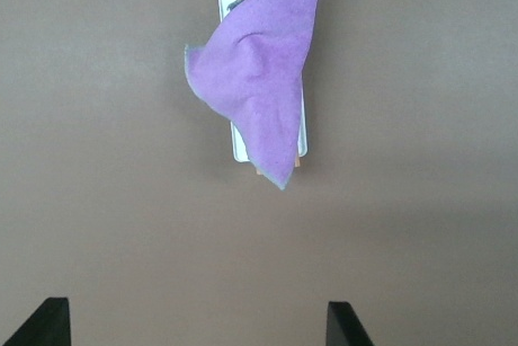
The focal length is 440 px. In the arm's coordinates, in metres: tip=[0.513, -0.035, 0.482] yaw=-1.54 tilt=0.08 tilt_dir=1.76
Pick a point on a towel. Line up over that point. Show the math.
Towel: pixel (244, 73)
Spot straight below the gripper: (246, 169)
Error right in the image: about 0.006 m
Error up in the image: about 0.126 m
Image right, in the arm's axes = (cos(yaw), sin(yaw)) = (cos(-1.54), sin(-1.54)) = (0.031, -1.000)
Image up, in the arm's axes = (-sin(yaw), cos(yaw)) = (1.000, 0.031)
Move = error right * image right + error up * image up = 0.006 * (0.031, -1.000) + 0.126 * (1.000, 0.031) = (0.126, -0.002) m
New position = tip + move = (0.513, -0.035) + (0.126, -0.002) = (0.639, -0.037) m
Length of the move = sqrt(0.126^2 + (-0.002)^2) = 0.126 m
Lined up before the move (within 0.02 m)? 0.126 >= 0.02, so no
